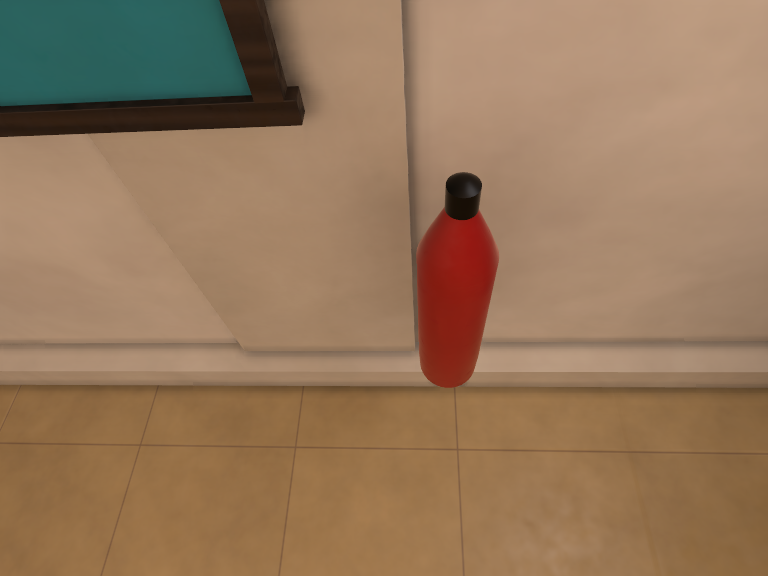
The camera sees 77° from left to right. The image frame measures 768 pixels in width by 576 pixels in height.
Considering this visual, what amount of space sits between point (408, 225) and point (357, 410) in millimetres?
763

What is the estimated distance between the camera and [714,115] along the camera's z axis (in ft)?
2.608

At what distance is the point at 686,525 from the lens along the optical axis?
4.285 ft

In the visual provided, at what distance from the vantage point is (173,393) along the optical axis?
5.328 ft

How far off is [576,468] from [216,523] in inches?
41.57

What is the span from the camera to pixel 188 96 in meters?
0.713

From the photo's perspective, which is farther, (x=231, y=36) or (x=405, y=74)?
(x=405, y=74)

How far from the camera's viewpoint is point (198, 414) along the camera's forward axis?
157.7 centimetres

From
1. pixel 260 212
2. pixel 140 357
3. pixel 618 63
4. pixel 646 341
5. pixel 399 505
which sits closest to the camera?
pixel 618 63

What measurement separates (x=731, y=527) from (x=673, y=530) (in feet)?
0.501

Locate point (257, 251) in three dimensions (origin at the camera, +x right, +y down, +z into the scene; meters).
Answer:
(-0.289, -0.083, 1.101)

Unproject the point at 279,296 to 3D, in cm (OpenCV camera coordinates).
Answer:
(-27.4, 2.2, 126.4)

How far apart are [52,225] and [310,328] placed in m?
0.675

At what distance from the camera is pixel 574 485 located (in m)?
1.380

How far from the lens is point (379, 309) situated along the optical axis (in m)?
1.304

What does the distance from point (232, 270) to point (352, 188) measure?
1.381 feet

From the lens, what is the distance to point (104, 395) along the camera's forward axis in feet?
5.374

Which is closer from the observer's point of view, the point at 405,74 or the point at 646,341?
the point at 405,74

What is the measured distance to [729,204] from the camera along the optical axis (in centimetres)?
96.7

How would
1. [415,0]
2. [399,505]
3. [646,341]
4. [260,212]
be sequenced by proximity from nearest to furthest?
1. [415,0]
2. [260,212]
3. [399,505]
4. [646,341]

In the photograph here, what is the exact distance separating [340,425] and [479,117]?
105.6 cm

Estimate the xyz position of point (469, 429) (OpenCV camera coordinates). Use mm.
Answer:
(264, 436, 1488)

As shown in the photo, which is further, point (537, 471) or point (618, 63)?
point (537, 471)
